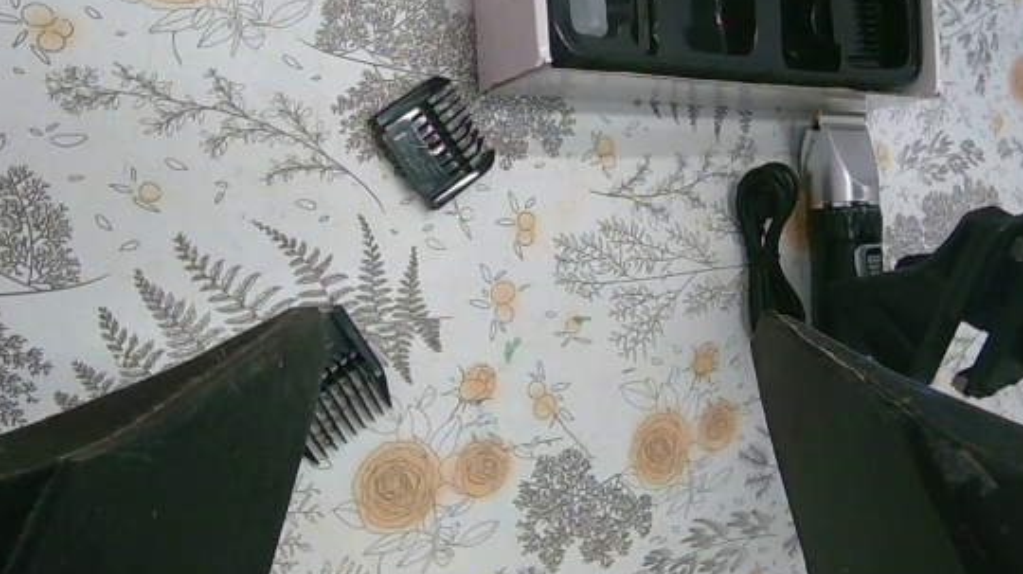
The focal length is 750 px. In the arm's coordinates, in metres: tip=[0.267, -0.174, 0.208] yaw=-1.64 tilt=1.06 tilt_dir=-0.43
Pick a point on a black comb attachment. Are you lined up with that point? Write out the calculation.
Black comb attachment: at (429, 135)
Spot straight below the gripper: (301, 308)
Gap right in the picture ≈ 0.049 m
Gap up in the picture ≈ 0.076 m
Picture right, in the arm's axes = (cos(yaw), sin(yaw)) = (cos(-1.64), sin(-1.64)) = (-0.069, -0.998)
Picture up, in the arm's axes = (-sin(yaw), cos(yaw)) = (0.998, -0.069)
Move = gap right * picture right + gap up * picture up = 0.049 * (-0.069, -0.998) + 0.076 * (0.998, -0.069) = (0.072, -0.054) m
New position = tip + move = (0.267, -0.174) + (0.072, -0.054) = (0.339, -0.228) m
Length of the move = sqrt(0.072^2 + (-0.054)^2) = 0.090 m
Lined up (within 0.02 m)? 0.090 >= 0.02, so no
